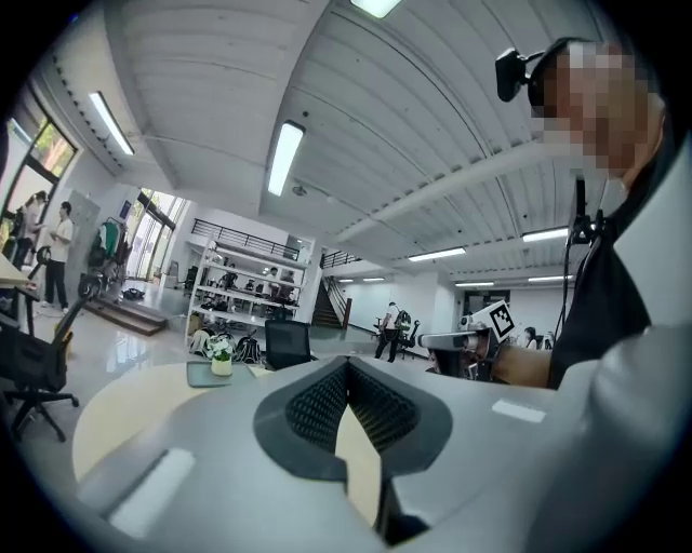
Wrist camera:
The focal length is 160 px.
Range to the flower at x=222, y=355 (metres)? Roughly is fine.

0.6 meters from the camera.

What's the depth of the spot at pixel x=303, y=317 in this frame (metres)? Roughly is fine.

About 3.4 meters.

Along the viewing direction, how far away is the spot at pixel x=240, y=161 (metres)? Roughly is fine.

1.8 meters or so.

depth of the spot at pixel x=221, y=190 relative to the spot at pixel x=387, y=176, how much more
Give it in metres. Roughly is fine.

It's 0.7 meters deeper.

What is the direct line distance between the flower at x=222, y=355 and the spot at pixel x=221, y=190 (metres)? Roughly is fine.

Best guess: 3.4 meters.

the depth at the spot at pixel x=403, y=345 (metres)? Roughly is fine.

Around 4.5 meters.

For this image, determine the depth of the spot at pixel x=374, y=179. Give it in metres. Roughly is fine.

It's about 2.0 meters away.

